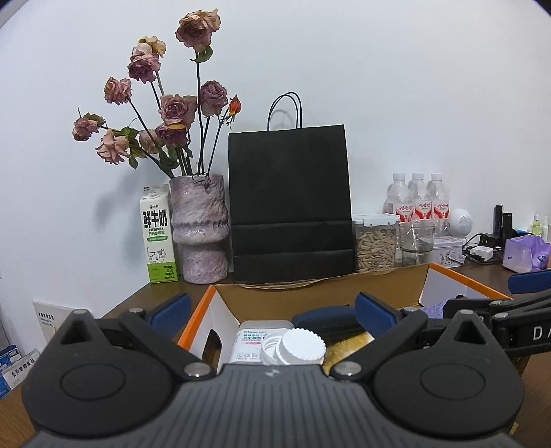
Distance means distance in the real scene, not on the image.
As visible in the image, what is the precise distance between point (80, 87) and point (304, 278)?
97.8cm

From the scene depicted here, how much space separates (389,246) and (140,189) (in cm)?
67.5

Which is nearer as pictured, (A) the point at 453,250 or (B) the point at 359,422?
(B) the point at 359,422

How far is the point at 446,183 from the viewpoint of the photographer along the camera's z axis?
2.046 feet

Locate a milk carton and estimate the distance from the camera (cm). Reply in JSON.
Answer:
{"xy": [158, 234], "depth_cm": 57.2}

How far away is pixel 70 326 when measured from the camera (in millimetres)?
69

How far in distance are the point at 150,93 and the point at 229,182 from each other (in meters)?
0.414

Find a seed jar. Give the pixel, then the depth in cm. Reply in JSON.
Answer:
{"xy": [375, 241], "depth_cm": 54.1}

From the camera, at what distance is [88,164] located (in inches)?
25.90

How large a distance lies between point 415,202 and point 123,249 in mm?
843

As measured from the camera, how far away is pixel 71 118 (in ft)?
2.081

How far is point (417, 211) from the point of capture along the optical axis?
1.927ft

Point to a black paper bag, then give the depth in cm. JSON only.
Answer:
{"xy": [291, 203], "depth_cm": 54.0}

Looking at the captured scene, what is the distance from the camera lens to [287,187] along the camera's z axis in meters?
0.537

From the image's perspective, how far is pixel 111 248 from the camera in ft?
2.268

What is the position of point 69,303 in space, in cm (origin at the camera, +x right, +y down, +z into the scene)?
(-79.2, 28.3, 73.4)

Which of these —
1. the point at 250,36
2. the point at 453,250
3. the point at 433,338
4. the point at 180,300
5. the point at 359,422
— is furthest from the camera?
the point at 250,36

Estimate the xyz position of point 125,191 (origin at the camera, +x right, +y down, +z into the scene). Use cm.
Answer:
(-43.6, -11.6, 66.5)

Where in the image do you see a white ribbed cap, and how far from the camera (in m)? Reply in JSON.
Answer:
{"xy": [303, 349], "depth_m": 0.186}

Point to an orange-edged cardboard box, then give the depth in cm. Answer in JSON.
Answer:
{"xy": [198, 320], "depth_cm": 24.2}

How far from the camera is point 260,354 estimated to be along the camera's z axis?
8.26 inches
